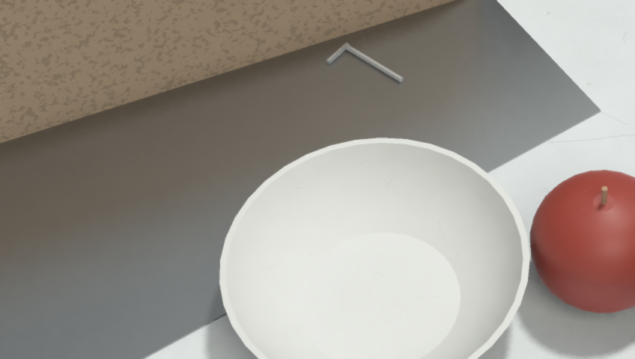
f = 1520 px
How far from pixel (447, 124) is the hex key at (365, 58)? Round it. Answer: 0.06m
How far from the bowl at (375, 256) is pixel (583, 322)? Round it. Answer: 0.10m
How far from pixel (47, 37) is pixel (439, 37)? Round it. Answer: 0.21m
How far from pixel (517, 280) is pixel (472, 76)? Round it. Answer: 0.16m
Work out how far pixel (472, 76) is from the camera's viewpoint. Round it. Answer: 0.79m
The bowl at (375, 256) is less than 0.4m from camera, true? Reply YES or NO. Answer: NO
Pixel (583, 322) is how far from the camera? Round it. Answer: 0.70m
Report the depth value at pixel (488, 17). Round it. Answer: 0.82m
